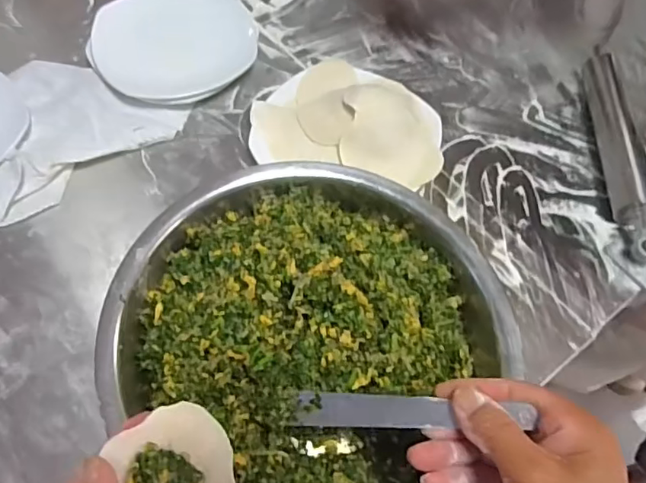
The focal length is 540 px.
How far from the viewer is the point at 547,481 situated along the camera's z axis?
278 millimetres

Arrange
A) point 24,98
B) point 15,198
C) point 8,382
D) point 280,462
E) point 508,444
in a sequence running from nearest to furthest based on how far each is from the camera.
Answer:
point 508,444, point 280,462, point 8,382, point 15,198, point 24,98

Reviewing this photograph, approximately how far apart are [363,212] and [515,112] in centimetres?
26.7

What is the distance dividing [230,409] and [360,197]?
20.9 centimetres

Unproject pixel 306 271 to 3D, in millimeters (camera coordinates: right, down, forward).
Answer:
(-13, 21, 378)

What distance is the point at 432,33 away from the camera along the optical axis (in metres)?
0.672

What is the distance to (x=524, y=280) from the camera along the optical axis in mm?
516

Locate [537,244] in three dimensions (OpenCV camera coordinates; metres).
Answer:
(0.200, 0.002, 0.535)

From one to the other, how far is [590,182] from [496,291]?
24.1 centimetres

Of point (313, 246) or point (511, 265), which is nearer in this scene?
point (313, 246)

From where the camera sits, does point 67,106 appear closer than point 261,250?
No

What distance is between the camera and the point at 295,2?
684 mm

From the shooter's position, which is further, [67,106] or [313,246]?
[67,106]

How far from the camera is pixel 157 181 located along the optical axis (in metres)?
0.525

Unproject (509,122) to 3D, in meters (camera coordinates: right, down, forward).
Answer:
(0.202, -0.132, 0.613)

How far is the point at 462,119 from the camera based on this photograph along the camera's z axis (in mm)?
606

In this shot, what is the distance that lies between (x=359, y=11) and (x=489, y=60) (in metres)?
0.171

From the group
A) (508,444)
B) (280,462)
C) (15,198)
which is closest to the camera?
(508,444)

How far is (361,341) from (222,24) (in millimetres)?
457

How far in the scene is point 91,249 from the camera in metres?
0.479

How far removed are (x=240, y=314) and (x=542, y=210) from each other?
342 millimetres

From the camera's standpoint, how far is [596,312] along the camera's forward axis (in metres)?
0.508

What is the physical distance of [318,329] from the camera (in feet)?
1.233
